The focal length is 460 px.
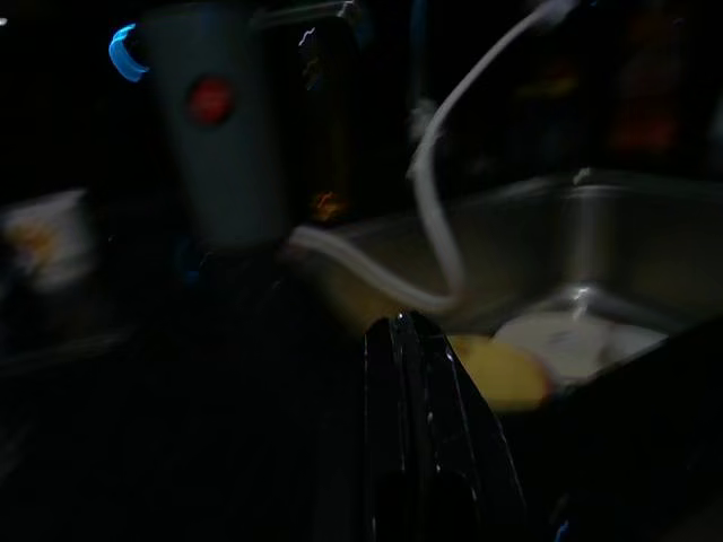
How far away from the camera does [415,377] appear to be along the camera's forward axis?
0.080 metres

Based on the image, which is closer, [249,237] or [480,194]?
[249,237]

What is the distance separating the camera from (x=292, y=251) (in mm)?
551

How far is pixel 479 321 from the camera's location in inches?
26.84

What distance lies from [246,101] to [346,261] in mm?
211

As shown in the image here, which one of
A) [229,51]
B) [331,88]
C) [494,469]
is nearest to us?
[494,469]

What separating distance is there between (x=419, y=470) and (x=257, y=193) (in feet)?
1.507

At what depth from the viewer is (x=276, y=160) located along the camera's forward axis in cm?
50.2

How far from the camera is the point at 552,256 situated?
2.305ft

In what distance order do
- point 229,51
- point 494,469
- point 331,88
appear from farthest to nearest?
1. point 331,88
2. point 229,51
3. point 494,469

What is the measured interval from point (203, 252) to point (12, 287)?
0.614ft

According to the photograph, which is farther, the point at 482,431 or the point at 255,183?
the point at 255,183

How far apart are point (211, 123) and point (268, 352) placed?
26.4cm

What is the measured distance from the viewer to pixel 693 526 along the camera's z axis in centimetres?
15.8

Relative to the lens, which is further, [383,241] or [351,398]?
[383,241]

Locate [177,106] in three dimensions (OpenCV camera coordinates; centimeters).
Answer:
(-18.4, -15.8, 45.1)

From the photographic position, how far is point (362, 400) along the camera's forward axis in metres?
0.075

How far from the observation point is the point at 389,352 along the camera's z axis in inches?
3.45

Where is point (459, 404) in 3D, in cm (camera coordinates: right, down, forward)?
(1.6, 2.3, 7.4)

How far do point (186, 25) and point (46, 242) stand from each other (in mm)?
253

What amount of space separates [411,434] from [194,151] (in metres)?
0.461

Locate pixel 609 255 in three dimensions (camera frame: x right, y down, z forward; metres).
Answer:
(0.369, -0.014, 0.678)

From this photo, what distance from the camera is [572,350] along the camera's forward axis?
595mm
